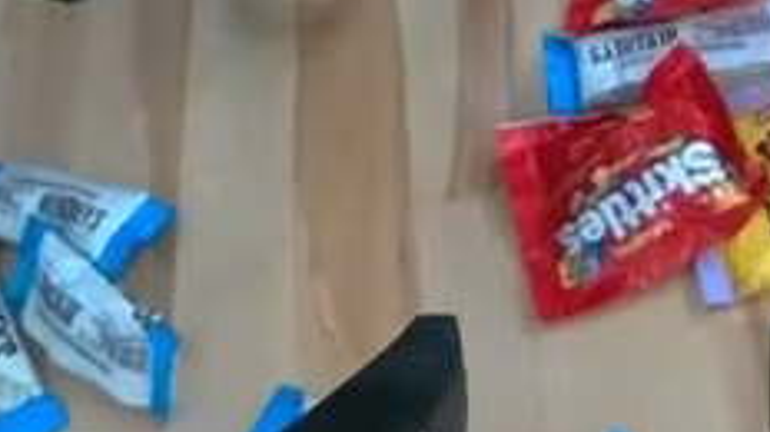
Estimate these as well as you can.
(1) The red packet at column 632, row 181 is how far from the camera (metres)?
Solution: 0.332 m
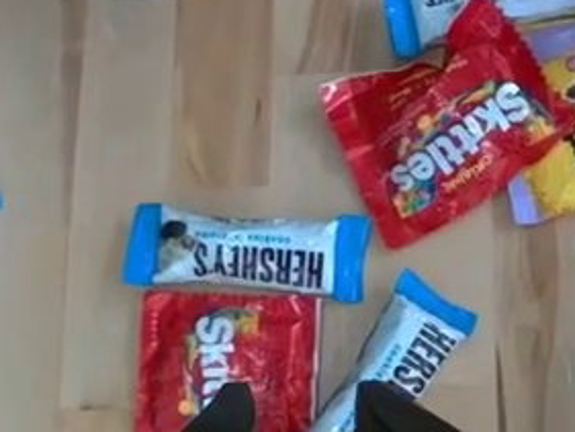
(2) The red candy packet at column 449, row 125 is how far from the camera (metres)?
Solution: 0.244 m
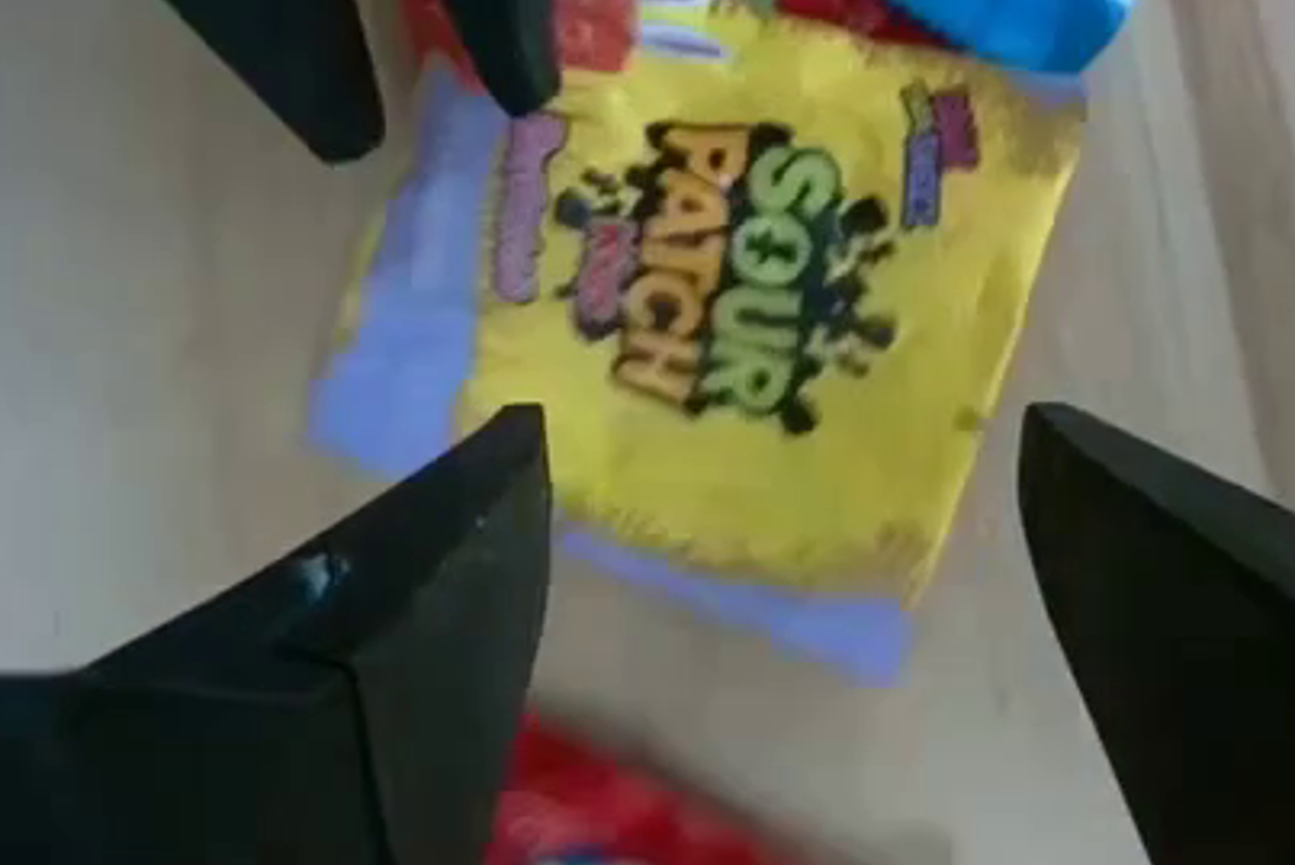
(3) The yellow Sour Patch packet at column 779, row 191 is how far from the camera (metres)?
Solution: 0.124 m
